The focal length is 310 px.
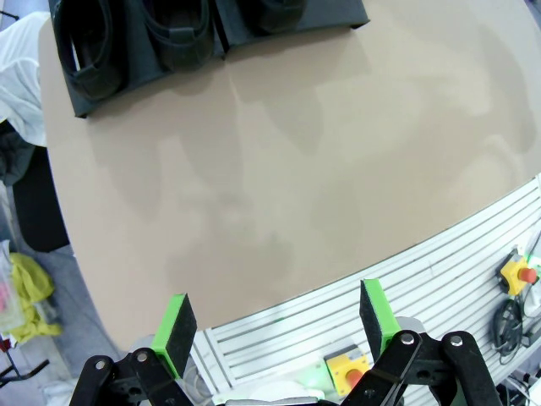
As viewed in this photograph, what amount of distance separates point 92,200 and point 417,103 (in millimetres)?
528

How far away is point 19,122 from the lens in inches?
27.24

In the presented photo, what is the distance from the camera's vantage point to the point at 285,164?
424 mm

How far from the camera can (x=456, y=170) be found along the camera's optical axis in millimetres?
463

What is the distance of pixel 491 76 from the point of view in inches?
18.84

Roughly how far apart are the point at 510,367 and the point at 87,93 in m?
1.173

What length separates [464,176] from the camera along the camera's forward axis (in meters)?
0.465

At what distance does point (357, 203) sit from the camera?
438mm

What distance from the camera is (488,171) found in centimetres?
47.4

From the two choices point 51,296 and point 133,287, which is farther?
point 51,296

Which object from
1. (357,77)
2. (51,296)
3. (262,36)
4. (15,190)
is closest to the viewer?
(262,36)

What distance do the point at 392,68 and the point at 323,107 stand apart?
151mm

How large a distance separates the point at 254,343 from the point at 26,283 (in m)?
1.149

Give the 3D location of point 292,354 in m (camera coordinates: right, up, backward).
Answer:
(0.037, -0.289, -0.567)

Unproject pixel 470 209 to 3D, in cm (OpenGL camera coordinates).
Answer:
(34.7, 0.1, -46.8)

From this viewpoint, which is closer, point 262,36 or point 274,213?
point 262,36

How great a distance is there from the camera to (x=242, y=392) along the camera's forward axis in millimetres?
548

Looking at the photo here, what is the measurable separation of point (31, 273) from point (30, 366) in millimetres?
688

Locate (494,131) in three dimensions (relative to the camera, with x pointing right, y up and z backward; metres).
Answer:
(0.431, 0.153, -0.477)

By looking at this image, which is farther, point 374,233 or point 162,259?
point 374,233

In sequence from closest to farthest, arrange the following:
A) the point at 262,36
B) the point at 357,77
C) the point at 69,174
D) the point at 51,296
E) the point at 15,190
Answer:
1. the point at 262,36
2. the point at 69,174
3. the point at 357,77
4. the point at 15,190
5. the point at 51,296

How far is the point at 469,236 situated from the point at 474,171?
8.63 inches

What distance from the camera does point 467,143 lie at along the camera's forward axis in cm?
46.6
